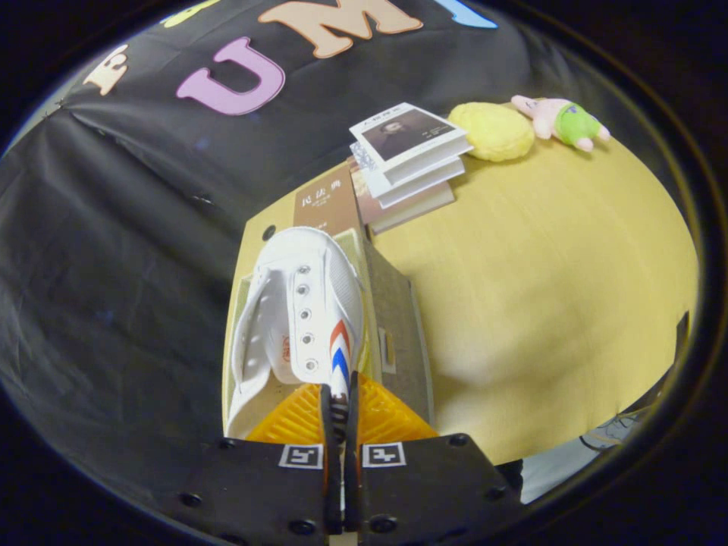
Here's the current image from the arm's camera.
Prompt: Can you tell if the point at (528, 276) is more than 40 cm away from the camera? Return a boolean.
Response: False

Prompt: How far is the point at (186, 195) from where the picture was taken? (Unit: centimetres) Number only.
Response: 72.6

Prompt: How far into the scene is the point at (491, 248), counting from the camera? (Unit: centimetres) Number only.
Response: 34.2

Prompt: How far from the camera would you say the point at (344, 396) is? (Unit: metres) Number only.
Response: 0.109

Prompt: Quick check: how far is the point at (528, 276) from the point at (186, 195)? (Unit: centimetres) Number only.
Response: 105.5

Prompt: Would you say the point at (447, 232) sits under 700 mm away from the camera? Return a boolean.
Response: True

